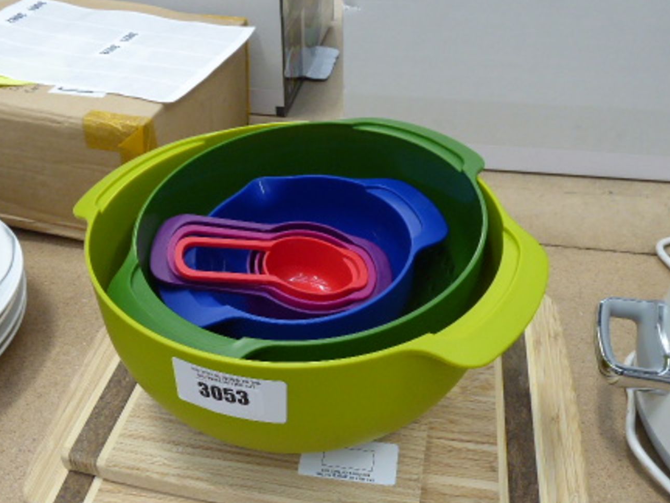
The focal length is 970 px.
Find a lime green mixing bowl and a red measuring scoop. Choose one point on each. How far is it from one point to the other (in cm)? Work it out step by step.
Lime green mixing bowl: at (302, 385), depth ~ 51.4 cm
Red measuring scoop: at (284, 266), depth ~ 66.8 cm
Difference in the image plane ~ 7.4 cm
Depth difference = 66.8 - 51.4 = 15.4 cm
Total distance = sqrt(difference in the image plane**2 + depth difference**2) = sqrt(7.4**2 + 15.4**2) = 17.1 cm
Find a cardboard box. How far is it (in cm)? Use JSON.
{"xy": [16, 124], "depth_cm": 82.6}
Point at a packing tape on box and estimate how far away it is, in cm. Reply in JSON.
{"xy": [119, 133], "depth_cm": 80.3}
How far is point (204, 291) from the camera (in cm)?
61.4
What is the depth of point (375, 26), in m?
0.898
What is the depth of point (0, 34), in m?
0.948
